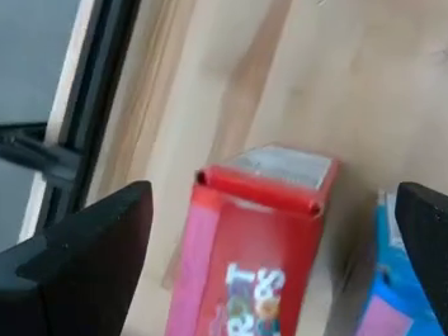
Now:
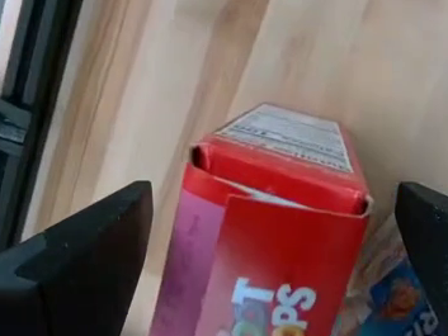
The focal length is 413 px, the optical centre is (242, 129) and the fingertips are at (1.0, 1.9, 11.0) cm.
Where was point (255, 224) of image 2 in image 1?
[240, 224]
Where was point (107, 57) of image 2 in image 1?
[142, 108]
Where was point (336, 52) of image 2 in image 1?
[331, 99]
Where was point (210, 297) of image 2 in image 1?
[209, 279]
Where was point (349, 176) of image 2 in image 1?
[312, 191]
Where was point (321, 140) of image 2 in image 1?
[306, 168]
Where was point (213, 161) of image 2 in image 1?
[212, 180]
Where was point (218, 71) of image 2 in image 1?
[233, 118]
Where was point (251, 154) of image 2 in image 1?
[240, 174]
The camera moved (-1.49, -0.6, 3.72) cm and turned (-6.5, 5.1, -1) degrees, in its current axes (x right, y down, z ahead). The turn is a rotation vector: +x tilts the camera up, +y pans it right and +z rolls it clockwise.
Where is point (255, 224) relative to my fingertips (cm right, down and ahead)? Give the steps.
In image 1: (240, 224)
Lens distortion: small
With the camera's turn undone = (240, 224) rotated by (6.5, -5.1, 1) degrees = (202, 176)
Shift in x = 202 - 255 = -53 px
Pixels from centre = 202 - 242 = -40 px
Depth = (focal length * move right - pixels from centre * move ahead) / shift = (413 * (-1.49) - (-40) * 3.72) / (-53) = (-615.37 - (-148.8)) / (-53) = -466.57 / (-53) = 8.8 cm
Right of the camera = (x - centre x) * depth / focal length = (255 - 242) * 8.8 / 413 = 0.3 cm
Down from the camera = (y - centre y) * depth / focal length = (224 - 129) * 8.8 / 413 = 2.0 cm
From the fingertips = (right, down, depth) - fingertips = (0.3, 2.0, 8.8) - (1.0, 1.9, 11.0) = (-0.7, 0.1, -2.2) cm
If I closed now, would that point be between the fingertips? yes
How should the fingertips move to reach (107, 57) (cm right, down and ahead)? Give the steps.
In image 1: (142, 108)
Lens distortion: small
With the camera's turn undone = (142, 108) rotated by (6.5, -5.1, 1) degrees = (101, 57)
Shift in x = 101 - 107 = -6 px, too small to triangulate
Depth ≈ 21.8 cm
Right of the camera = (x - centre x) * depth / focal length = (107 - 242) * 21.8 / 413 = -7.1 cm
Down from the camera = (y - centre y) * depth / focal length = (57 - 129) * 21.8 / 413 = -3.8 cm
From the fingertips = (right, down, depth) - fingertips = (-7.1, -3.8, 21.8) - (1.0, 1.9, 11.0) = (-8.1, -5.7, 10.8) cm
If I closed now, would that point be between the fingertips? no
